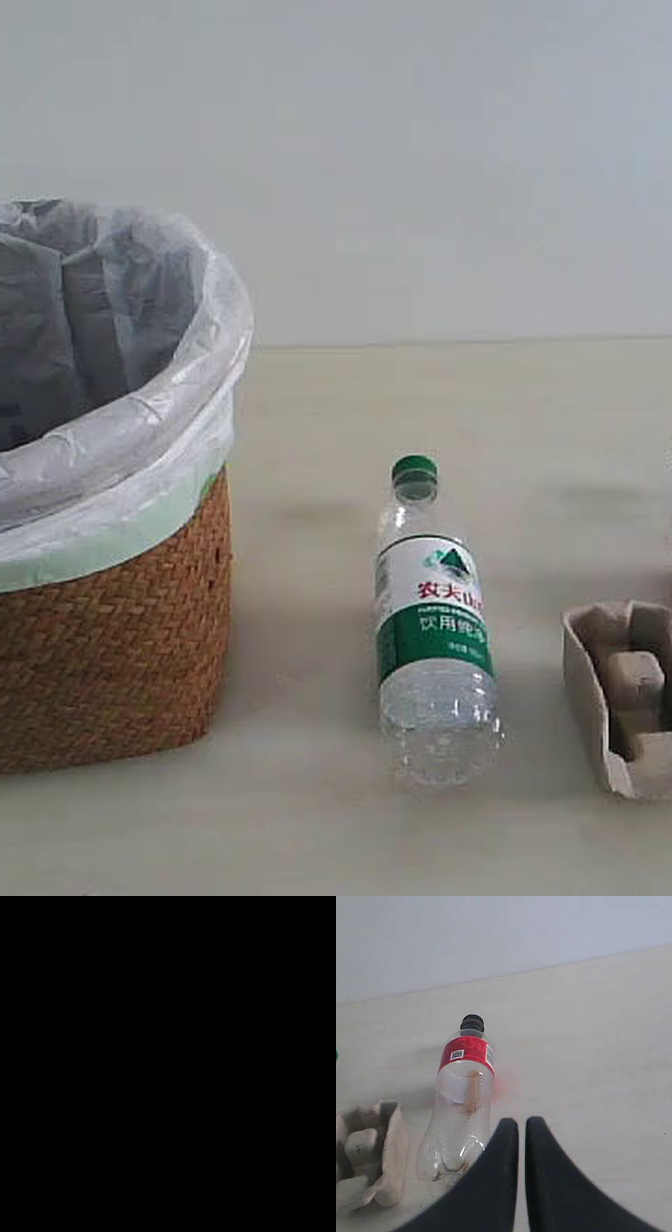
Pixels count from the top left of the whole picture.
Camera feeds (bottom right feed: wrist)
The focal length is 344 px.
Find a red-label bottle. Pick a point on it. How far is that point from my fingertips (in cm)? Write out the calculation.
Where the fingertips would meet: pixel (522, 1141), depth ~ 12.0 cm
Red-label bottle: pixel (460, 1099), depth ~ 36.5 cm
Forward = object depth - fingertip depth = 36.5 - 12.0 = 24.5 cm
Right of the fingertips ~ -6.6 cm
Down from the fingertips ~ 2.1 cm
Distance = sqrt(forward**2 + right**2 + down**2) = sqrt(24.5**2 + (-6.6)**2 + 2.1**2) = 25.5 cm
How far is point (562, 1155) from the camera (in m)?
0.091
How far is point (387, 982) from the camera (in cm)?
64.4
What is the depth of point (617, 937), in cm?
64.7
